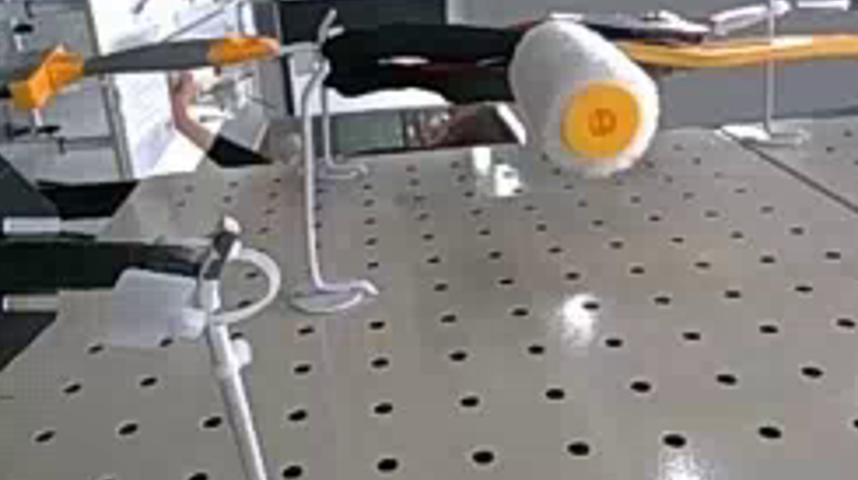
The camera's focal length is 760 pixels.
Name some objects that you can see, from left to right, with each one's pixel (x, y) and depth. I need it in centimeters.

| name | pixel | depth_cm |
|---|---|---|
| white metal hook | [316, 296] | 33.1 |
| white paint roller | [593, 110] | 23.2 |

